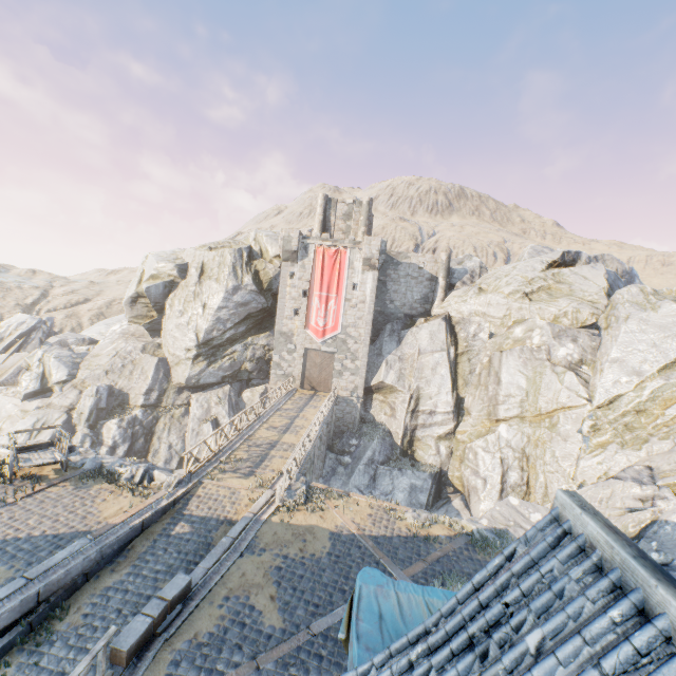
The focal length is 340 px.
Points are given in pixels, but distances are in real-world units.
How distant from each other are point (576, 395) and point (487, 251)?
157 feet

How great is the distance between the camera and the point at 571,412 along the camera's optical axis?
19922 mm

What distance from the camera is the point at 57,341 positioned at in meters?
37.0

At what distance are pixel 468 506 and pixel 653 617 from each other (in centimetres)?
2399

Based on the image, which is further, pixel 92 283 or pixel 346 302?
pixel 92 283

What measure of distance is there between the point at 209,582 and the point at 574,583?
1002 cm

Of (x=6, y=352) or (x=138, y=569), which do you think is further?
(x=6, y=352)

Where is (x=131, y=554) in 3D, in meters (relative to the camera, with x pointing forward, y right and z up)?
(10.82, -6.61, -6.91)

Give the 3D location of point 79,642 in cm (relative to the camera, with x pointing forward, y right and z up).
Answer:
(838, -640, -756)

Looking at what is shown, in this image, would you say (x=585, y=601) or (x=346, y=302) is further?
(x=346, y=302)

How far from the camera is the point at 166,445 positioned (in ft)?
101

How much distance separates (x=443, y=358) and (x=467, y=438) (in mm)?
6967

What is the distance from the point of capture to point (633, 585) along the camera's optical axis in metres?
2.11

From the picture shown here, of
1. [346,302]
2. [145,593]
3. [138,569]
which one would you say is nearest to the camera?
[145,593]

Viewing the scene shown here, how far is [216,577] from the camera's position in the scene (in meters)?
9.52

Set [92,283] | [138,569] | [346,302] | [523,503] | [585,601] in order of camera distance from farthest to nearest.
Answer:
1. [92,283]
2. [346,302]
3. [523,503]
4. [138,569]
5. [585,601]

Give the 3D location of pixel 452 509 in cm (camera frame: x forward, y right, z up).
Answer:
(2309, 783, -1173)

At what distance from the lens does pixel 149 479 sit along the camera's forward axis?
14016 mm

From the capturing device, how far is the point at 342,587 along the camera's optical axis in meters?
9.72

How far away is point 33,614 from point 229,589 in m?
4.85

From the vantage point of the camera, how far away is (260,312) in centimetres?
3375

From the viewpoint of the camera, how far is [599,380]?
19500mm

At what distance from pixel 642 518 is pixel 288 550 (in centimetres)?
1356
